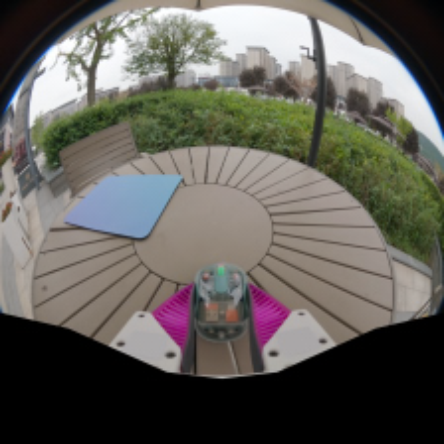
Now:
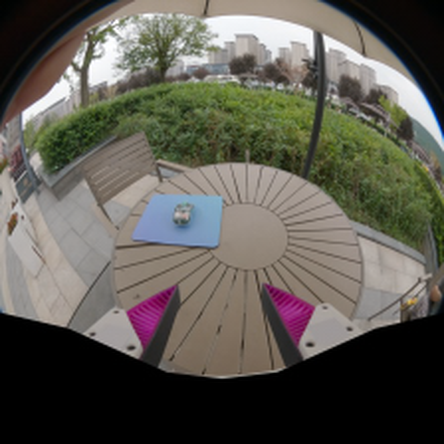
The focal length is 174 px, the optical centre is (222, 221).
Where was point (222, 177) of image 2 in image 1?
[193, 157]
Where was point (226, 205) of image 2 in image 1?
[185, 185]
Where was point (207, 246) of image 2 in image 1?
[132, 237]
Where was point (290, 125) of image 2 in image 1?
[293, 126]
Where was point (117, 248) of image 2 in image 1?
[51, 231]
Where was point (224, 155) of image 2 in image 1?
hidden
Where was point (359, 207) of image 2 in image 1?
hidden
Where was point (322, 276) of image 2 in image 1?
[331, 305]
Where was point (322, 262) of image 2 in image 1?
[332, 278]
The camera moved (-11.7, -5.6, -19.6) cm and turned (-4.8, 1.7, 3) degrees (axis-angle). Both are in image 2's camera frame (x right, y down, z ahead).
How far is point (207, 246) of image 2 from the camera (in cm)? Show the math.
Same point in image 1: (132, 237)
Lens distortion: too large to triangulate
Depth by eye ≈ 45.6 cm
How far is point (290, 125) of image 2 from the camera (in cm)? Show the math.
Same point in image 1: (293, 126)
Lens distortion: too large to triangulate
Depth by eye ≈ 147.9 cm
